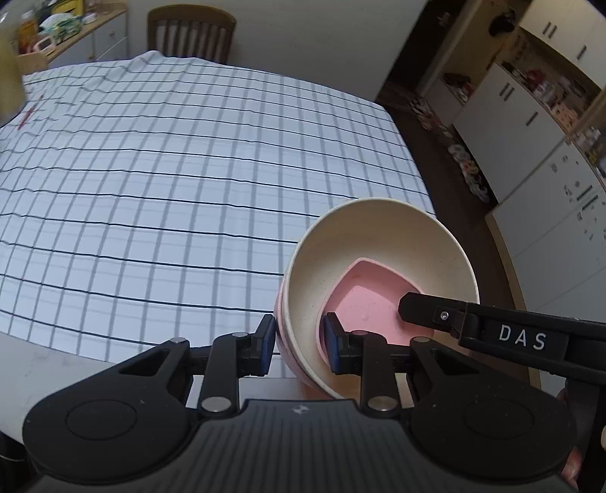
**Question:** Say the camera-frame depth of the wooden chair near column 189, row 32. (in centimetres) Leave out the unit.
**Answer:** 90.2

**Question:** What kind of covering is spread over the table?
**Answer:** A white checked tablecloth

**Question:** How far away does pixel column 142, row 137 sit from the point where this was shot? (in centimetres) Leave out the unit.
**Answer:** 39.2

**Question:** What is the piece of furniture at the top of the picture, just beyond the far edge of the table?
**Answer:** A wooden chair

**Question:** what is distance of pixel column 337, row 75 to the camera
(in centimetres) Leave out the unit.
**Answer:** 119.3

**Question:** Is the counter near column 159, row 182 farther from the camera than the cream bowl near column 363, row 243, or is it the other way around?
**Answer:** counter

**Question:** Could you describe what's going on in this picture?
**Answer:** A black gripper marked "DAS" is holding a cream bowl with a smaller pink dish inside it, above the edge of a table with a checked cloth. Behind the table are a wooden chair and some drawers, and to the right is a dark floor with white cabinets and a row of shoes.

